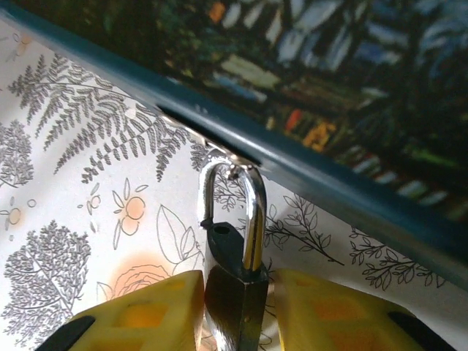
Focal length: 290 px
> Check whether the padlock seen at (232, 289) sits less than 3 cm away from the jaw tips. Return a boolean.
True
